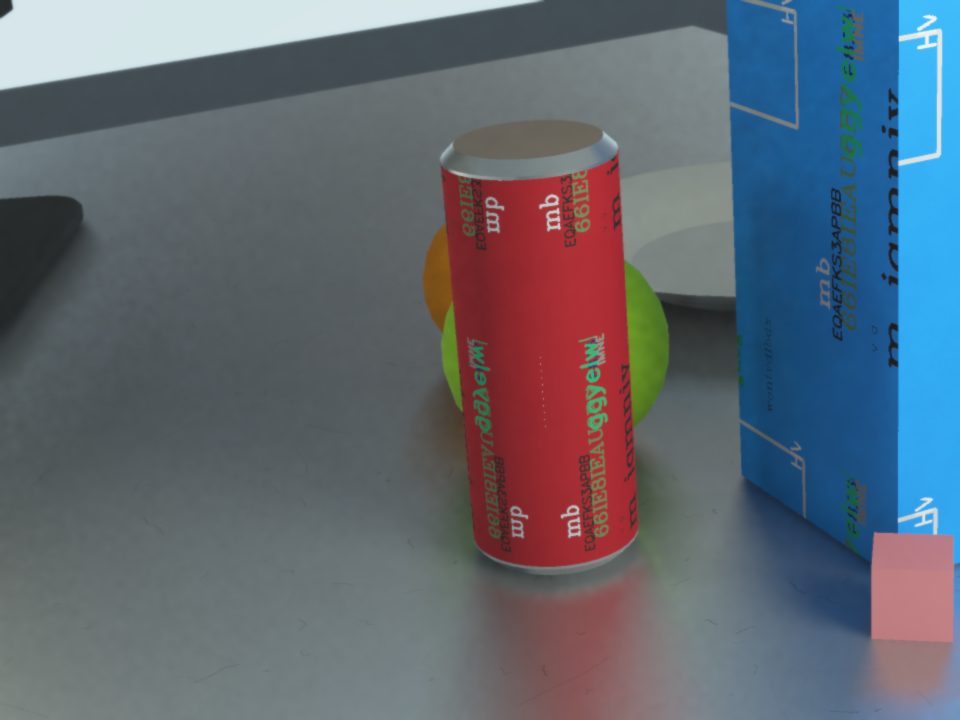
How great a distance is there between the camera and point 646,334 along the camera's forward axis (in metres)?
0.64

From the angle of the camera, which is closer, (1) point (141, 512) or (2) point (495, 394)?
(2) point (495, 394)

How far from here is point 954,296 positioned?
54.0cm

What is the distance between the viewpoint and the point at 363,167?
1.06 meters

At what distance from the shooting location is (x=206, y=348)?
2.636ft

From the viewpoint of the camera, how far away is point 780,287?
0.59 meters

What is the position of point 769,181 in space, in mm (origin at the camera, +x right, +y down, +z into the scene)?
(90, -55, 583)

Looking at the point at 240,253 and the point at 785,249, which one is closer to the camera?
the point at 785,249

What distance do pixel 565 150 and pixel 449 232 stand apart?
0.145 ft

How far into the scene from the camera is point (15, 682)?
0.55 metres

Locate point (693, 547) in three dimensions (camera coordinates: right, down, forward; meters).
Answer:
(0.068, 0.059, 0.597)

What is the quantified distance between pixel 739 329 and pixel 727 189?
306mm

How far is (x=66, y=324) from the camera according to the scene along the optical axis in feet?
2.78

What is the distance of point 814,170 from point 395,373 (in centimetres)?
24.9

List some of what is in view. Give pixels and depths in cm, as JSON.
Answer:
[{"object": "can", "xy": [542, 342], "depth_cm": 55.4}]

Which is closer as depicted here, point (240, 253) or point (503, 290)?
point (503, 290)

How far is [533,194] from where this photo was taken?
21.18 inches

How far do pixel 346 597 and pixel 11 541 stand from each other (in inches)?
5.18
